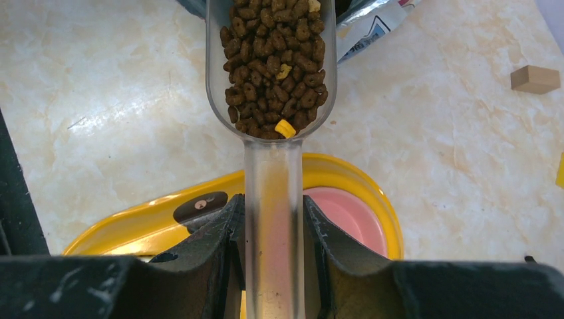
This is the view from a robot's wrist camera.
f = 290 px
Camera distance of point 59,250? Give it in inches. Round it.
11 inches, roughly.
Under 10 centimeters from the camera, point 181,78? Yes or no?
no
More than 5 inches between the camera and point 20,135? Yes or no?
yes
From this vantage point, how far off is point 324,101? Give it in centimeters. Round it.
13 centimeters from the camera.
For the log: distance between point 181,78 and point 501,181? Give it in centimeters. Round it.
Roughly 42 centimeters.
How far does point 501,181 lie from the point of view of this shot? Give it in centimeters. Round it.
Its depth is about 37 centimeters.
